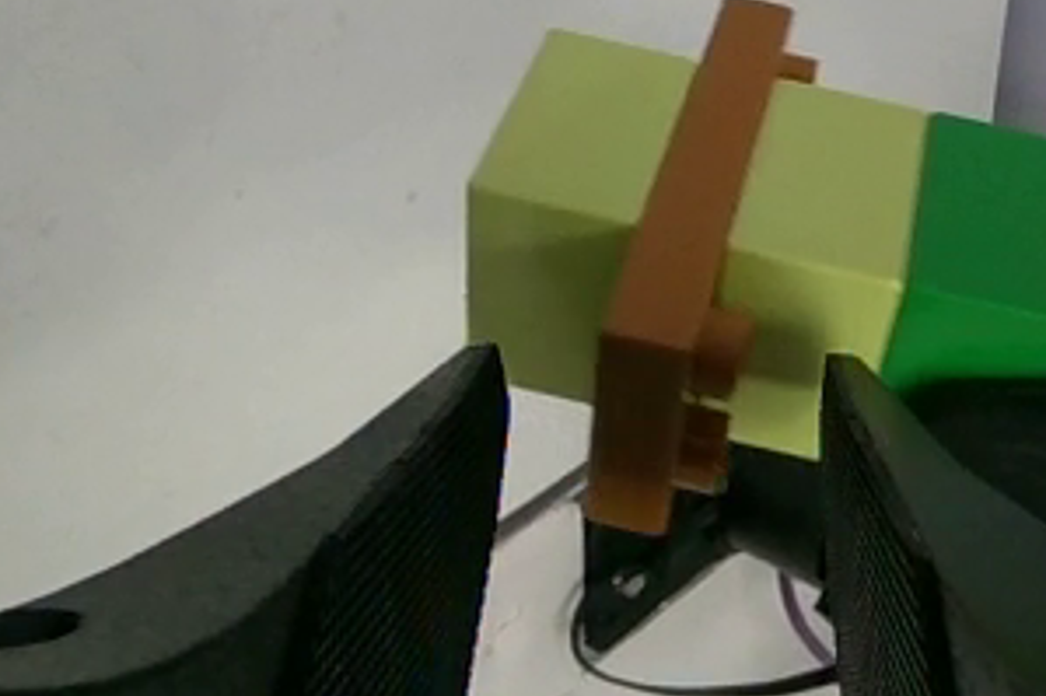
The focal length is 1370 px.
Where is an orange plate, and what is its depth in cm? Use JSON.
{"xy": [673, 285], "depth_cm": 14.0}
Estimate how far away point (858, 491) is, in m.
0.101
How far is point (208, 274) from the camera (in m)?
0.347
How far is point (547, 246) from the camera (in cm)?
14.9
